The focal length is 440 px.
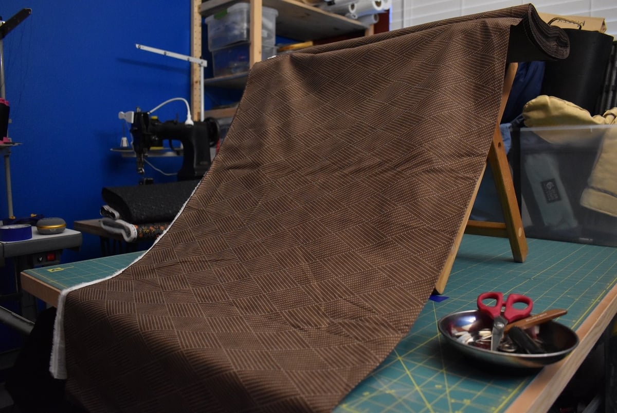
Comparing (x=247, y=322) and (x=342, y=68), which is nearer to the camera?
(x=247, y=322)

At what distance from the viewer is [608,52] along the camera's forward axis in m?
1.39

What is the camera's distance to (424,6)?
7.30 feet

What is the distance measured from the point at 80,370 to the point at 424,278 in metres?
0.50

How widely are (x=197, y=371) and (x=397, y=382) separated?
0.21 m

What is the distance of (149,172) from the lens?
1894mm

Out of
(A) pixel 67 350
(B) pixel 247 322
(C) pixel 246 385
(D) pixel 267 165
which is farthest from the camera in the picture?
(D) pixel 267 165

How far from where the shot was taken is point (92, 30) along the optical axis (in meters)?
1.63

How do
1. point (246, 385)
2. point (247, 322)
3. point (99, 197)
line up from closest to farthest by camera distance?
1. point (246, 385)
2. point (247, 322)
3. point (99, 197)

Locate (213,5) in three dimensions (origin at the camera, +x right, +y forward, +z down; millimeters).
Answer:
(-411, 1894, -868)

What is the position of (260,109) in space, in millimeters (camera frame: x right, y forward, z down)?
(-109, 989, -218)

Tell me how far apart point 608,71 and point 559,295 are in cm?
113

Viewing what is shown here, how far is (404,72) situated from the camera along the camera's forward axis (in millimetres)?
830

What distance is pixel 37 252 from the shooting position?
111 cm

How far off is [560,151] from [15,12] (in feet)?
5.65

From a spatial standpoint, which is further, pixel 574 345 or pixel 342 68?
pixel 342 68

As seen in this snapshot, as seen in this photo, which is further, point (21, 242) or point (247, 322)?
point (21, 242)

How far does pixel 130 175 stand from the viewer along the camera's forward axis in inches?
70.9

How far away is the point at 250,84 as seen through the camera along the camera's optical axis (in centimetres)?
106

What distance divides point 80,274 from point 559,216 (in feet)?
3.85

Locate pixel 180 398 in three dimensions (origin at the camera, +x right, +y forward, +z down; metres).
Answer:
(-0.14, 0.48, 0.21)

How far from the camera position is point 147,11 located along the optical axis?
5.87ft

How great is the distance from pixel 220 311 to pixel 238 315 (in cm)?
3
